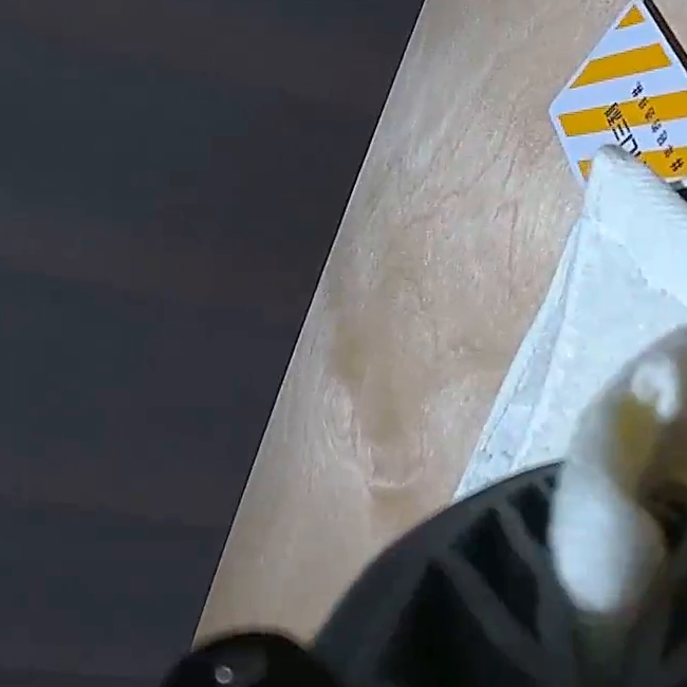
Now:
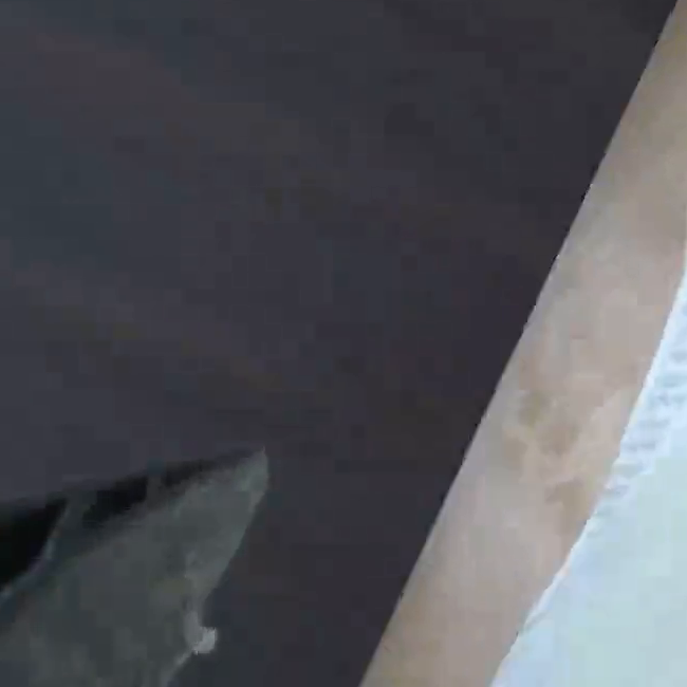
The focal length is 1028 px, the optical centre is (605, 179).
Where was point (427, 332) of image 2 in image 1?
[239, 184]
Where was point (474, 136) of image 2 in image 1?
out of view
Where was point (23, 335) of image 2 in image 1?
out of view
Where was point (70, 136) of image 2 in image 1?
out of view
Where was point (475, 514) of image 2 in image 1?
[290, 491]
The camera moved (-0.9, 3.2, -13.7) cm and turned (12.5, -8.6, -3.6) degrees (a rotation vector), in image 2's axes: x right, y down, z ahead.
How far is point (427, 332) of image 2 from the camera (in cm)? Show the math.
Match in image 1: (239, 184)
Lens distortion: small
With the camera's turn undone = (239, 184) rotated by (-12.5, 8.6, 3.6) degrees = (393, 389)
Shift in y = 389 − 332 = 57 px
Pixels from centre = 389 − 179 = 210 px
Depth = (focal length × move down − pixels from centre × move ahead) / shift = (1028 × 3.2 − 210 × (-13.7)) / 57 = (3289.6 − (-2877)) / 57 = 6166.6 / 57 = 108.2 cm
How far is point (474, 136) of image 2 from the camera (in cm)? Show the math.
Match in image 1: out of view, so can't triangulate
Depth ≈ 103.8 cm
